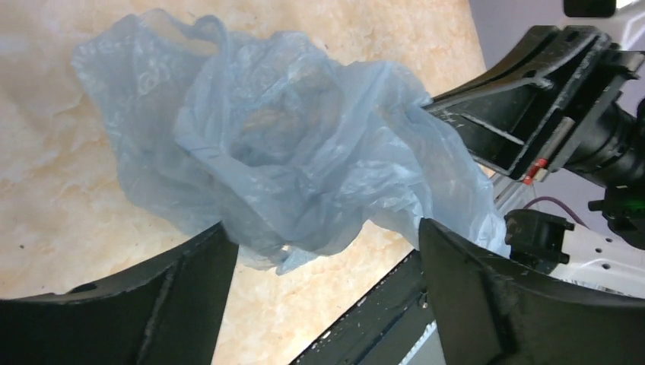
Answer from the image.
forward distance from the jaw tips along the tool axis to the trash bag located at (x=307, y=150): 28 mm.
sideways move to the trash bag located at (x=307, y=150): Left 9 mm.
